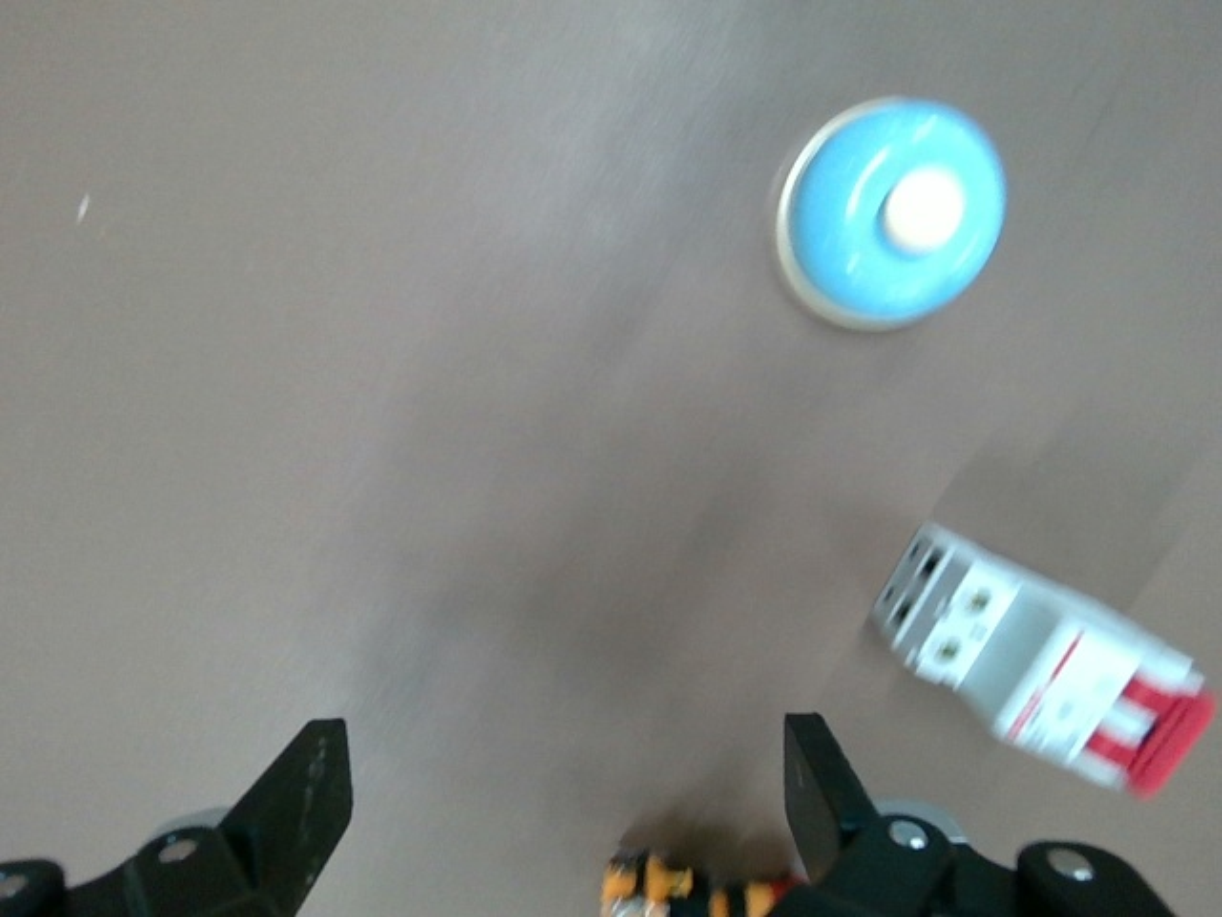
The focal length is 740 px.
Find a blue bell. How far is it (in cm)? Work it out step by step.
Pixel: (890, 209)
Endpoints: (778, 213), (1003, 213)
Apparent span = 1003 - 778 = 225 px
Physical span ~ 6.2 cm
Distance from the camera = focal length * physical span / apparent span = 740 * 6.2 / 225 = 20.4 cm
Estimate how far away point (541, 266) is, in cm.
23.4
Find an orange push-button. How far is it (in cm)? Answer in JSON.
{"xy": [688, 887], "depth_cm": 26.7}
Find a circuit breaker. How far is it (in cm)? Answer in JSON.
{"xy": [1039, 660], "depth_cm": 20.0}
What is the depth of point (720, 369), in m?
0.241
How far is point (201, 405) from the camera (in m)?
0.244
